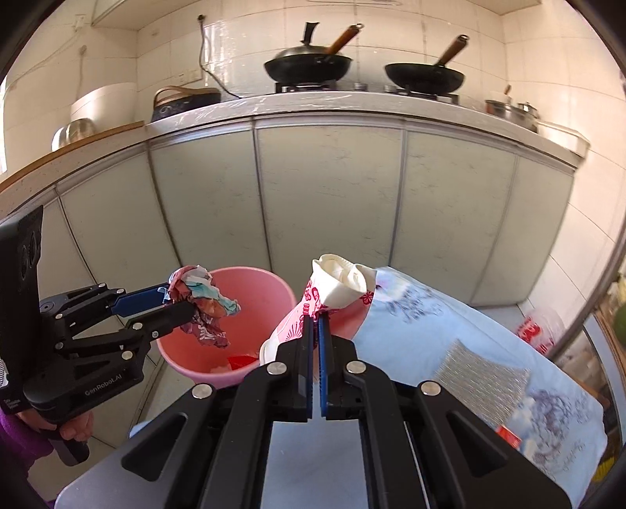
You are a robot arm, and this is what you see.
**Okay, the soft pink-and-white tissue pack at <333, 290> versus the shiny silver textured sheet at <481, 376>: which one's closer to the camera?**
the soft pink-and-white tissue pack

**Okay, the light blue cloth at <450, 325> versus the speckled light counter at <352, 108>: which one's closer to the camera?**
the light blue cloth

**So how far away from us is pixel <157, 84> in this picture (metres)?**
about 0.884m

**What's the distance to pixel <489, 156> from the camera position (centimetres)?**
about 52.2cm

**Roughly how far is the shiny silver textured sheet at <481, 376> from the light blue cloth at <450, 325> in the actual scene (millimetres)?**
about 92mm

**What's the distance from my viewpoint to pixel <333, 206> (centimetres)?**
about 67.8cm

